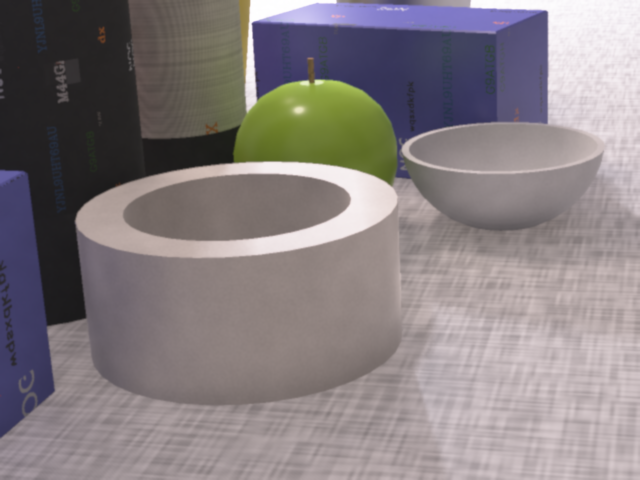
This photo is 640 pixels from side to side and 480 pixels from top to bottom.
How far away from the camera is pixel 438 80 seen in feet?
1.999

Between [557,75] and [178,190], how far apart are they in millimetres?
430

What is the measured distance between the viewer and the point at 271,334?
40.1 cm

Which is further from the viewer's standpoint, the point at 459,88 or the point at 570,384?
the point at 459,88

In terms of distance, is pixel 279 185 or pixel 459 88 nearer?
pixel 279 185

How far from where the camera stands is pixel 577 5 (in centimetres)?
110.2

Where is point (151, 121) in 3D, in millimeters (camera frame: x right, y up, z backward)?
(-72, 51, -568)

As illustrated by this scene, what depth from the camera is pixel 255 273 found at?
0.394m

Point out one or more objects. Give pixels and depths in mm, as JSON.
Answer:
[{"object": "bowl", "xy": [503, 190], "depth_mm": 524}]

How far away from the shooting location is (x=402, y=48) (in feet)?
2.014

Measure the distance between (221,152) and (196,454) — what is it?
224mm

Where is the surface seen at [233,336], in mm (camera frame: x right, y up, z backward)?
(-26, -29, -399)

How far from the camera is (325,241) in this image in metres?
0.400

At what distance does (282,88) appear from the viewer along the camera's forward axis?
548 millimetres

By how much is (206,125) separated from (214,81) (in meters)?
0.019

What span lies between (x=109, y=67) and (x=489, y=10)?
24.2cm

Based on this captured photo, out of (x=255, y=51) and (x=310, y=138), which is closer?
(x=310, y=138)

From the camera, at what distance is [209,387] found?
0.405m
